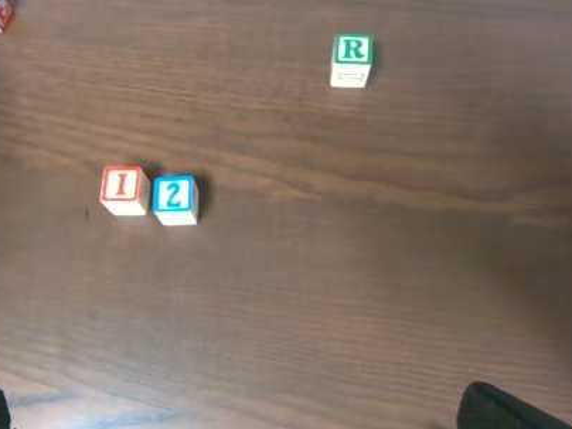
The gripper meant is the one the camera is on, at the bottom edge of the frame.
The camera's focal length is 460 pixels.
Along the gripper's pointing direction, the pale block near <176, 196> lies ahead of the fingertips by 26 centimetres.
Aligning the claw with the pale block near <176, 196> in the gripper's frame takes 4 centimetres to the left and 4 centimetres down.
